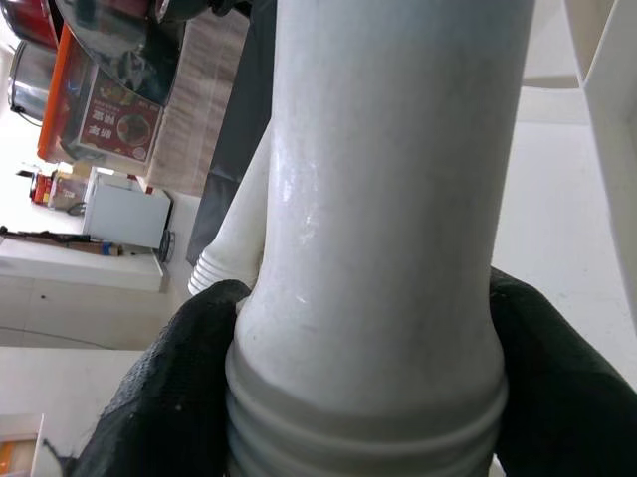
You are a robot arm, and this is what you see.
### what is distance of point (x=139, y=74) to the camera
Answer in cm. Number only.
113.3

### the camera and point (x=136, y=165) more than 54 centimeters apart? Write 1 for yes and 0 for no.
1

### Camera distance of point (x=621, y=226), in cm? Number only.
13.2

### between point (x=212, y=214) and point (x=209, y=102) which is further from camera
point (x=209, y=102)

